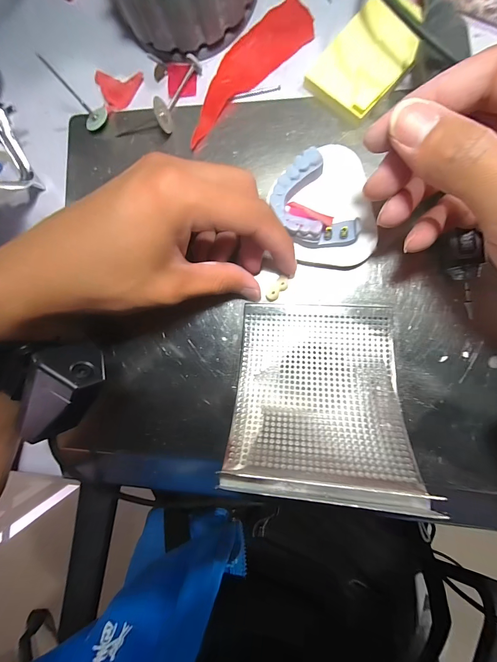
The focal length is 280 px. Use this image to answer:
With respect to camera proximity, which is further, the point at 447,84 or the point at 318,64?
the point at 318,64

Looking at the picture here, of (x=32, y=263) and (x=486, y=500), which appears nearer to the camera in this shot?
(x=32, y=263)

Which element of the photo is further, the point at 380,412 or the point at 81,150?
the point at 81,150

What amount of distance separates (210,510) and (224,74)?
0.497 m

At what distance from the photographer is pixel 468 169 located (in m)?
0.105

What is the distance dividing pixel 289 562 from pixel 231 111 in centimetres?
46.9

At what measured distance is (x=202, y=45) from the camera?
0.200 meters

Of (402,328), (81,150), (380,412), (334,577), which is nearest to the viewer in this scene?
(380,412)

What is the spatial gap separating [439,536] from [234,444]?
1.365 m

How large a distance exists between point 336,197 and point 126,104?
7.18 inches

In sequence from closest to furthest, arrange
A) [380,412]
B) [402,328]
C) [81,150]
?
[380,412] < [402,328] < [81,150]

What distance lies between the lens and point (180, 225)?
0.446 ft

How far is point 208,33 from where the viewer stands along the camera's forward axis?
0.632ft

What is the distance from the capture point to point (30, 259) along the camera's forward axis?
129 mm

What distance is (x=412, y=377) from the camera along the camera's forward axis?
0.186m

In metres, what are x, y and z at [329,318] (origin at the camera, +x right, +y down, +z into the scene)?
(0.058, -0.009, 0.198)

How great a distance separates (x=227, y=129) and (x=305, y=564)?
46.4cm

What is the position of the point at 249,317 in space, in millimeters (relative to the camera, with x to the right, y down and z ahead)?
(1, -9, 196)

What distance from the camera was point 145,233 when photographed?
132mm

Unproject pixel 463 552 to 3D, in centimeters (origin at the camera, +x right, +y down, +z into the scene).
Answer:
(77.4, 79.4, 99.7)

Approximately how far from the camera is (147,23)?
0.188 meters

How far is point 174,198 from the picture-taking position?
12.9cm

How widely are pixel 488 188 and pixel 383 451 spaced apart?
0.127 m
